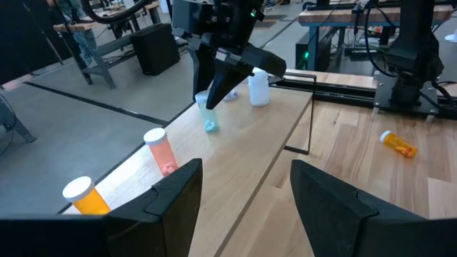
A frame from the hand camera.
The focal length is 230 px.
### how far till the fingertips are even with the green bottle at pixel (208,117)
Roughly 0.251 m.

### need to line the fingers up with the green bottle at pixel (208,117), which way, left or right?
Left.

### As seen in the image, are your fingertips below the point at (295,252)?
No.

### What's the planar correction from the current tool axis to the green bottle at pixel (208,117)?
Left: 0.045 m, down: 0.049 m.

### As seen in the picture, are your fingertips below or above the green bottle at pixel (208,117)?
Below.

